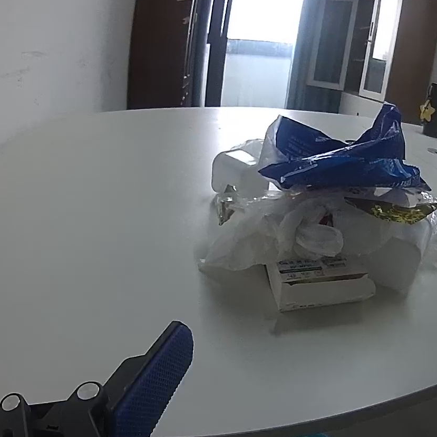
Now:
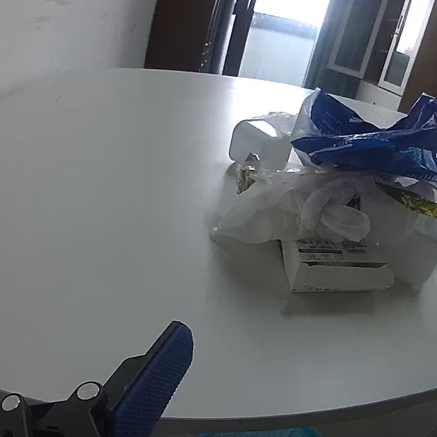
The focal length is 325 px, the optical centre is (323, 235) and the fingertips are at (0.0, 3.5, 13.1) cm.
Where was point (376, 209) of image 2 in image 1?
[349, 223]
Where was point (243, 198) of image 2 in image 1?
[225, 228]
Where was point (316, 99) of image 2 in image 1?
[279, 125]
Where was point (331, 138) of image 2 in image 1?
[296, 161]
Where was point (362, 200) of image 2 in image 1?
[334, 216]
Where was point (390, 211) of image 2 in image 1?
[362, 222]
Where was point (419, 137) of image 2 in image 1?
[380, 147]
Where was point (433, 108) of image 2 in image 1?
[393, 116]
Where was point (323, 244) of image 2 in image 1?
[304, 263]
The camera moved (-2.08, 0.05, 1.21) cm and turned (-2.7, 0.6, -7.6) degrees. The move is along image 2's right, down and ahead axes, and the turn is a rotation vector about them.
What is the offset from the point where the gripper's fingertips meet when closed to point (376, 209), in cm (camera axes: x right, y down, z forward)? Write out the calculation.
Match in image 1: (349, 223)
Lens distortion: small
Without the rotation = (349, 223) rotated by (2.7, -0.6, 7.6) degrees = (348, 211)
Disparity in x = 348 - 376 = -28 px
Pixels from centre = 348 - 323 = 25 px
Depth = (focal length * move right - pixels from centre * move ahead) / disparity = (325 * (-2.08) - 25 * 1.21) / (-28) = (-676 - 30.25) / (-28) = -706.25 / (-28) = 25.2 cm
Right of the camera = (x - centre x) * depth / focal length = (376 - 323) * 25.2 / 325 = 4.1 cm
Down from the camera = (y - centre y) * depth / focal length = (209 - 235) * 25.2 / 325 = -2.0 cm
Offset = (right, down, depth) - fingertips = (4.1, -2.0, 25.2) - (0.0, 3.5, 13.1) = (4.1, -5.5, 12.1) cm
Would the fingertips close on that exact spot? no
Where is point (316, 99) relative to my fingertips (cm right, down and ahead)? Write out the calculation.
Match in image 1: (279, 125)
Lens distortion: small
Without the rotation = (279, 125) rotated by (2.7, -0.6, 7.6) degrees = (291, 102)
Disparity in x = 291 - 316 = -25 px
Pixels from centre = 291 - 323 = -32 px
Depth = (focal length * move right - pixels from centre * move ahead) / disparity = (325 * (-2.08) - (-32) * 1.21) / (-25) = (-676 - (-38.72)) / (-25) = -637.28 / (-25) = 25.5 cm
Right of the camera: about -0.6 cm
Down from the camera: about -11.3 cm
Offset = (right, down, depth) - fingertips = (-0.6, -11.3, 25.5) - (0.0, 3.5, 13.1) = (-0.6, -14.8, 12.4) cm
Would the fingertips close on that exact spot? no
